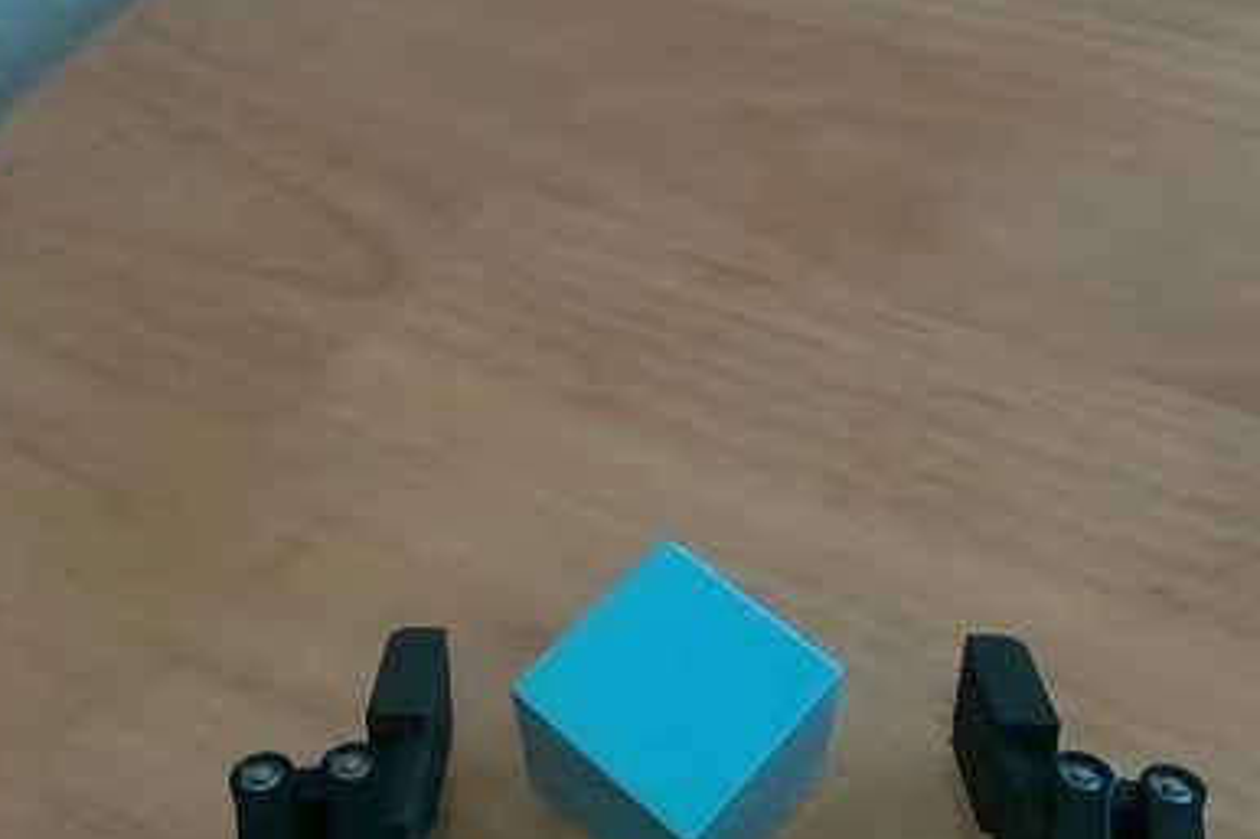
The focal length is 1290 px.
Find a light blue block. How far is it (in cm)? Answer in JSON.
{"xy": [677, 719], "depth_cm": 15.6}
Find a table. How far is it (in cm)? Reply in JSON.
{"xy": [902, 135], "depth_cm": 27.3}
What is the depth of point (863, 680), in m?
0.191
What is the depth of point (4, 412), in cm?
23.1
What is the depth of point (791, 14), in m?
0.302
